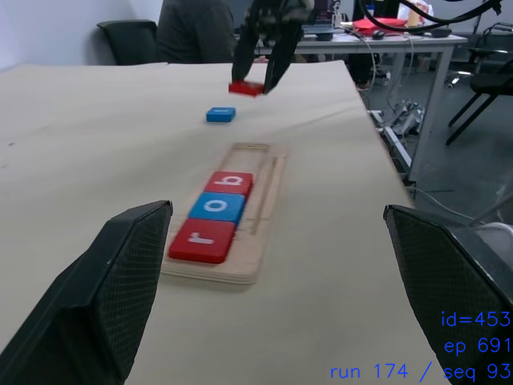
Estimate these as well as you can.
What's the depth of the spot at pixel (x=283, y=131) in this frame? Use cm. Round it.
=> 34
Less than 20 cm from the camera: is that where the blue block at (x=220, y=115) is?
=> No.
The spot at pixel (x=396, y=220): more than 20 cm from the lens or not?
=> No.
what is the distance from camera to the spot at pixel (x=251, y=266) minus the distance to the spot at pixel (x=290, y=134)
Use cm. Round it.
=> -17
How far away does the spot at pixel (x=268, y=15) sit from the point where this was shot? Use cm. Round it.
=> 30
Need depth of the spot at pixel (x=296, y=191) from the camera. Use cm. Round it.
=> 23
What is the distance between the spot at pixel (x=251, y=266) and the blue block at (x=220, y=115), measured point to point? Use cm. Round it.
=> 24
